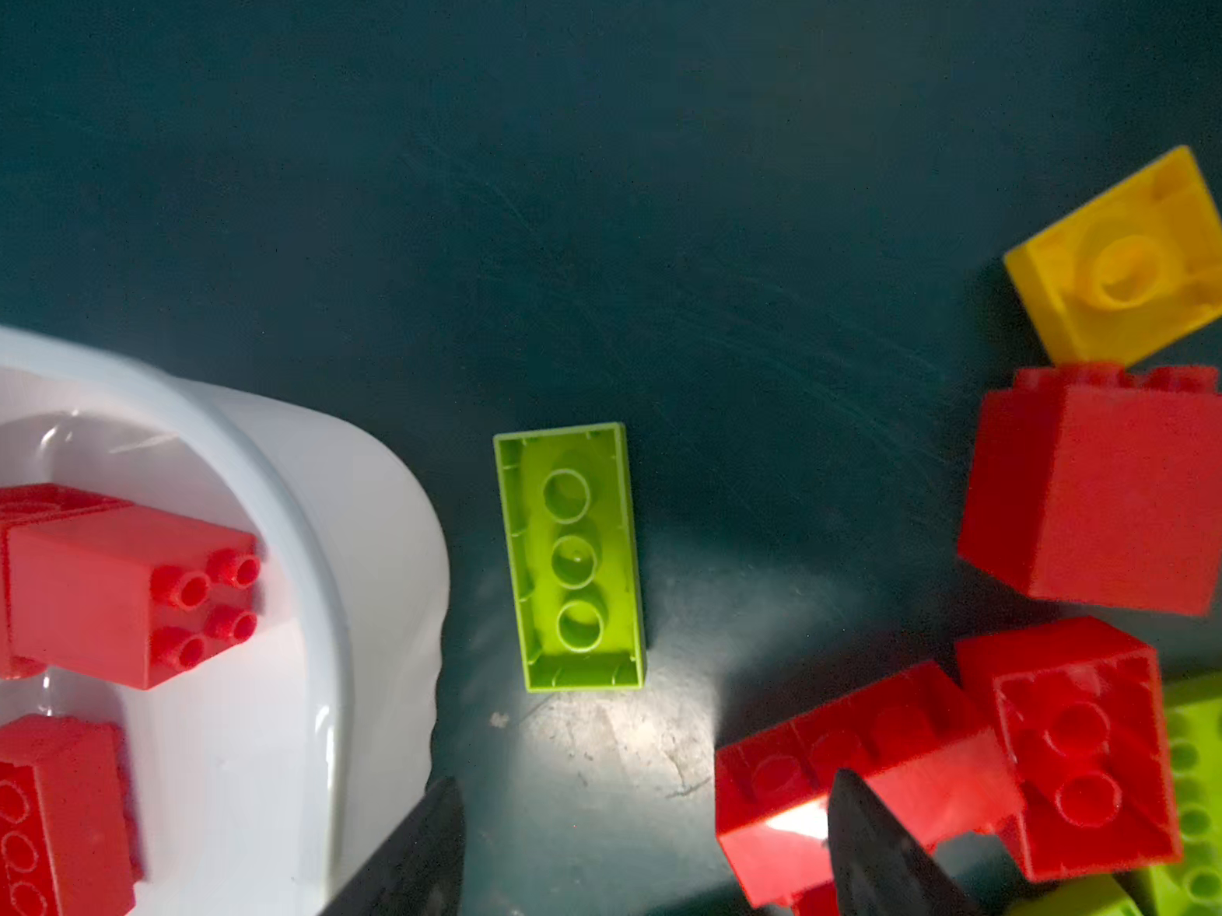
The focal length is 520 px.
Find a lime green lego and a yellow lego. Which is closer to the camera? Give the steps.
Lime green lego: pixel (561, 470), depth ~ 13.4 cm
Yellow lego: pixel (1131, 272), depth ~ 10.7 cm
Comparison: 10.7 < 13.4
Answer: yellow lego
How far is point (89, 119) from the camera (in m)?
0.148
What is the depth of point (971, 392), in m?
0.126
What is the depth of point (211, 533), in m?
0.152
